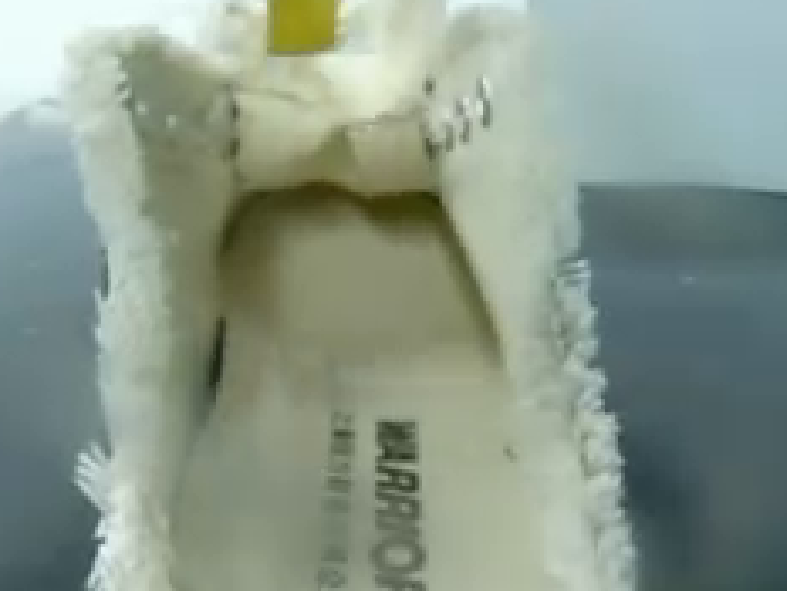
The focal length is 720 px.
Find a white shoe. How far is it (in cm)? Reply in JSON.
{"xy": [363, 579], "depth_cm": 11.1}
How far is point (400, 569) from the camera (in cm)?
11.3
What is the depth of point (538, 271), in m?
0.10
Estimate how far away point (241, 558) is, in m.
0.11
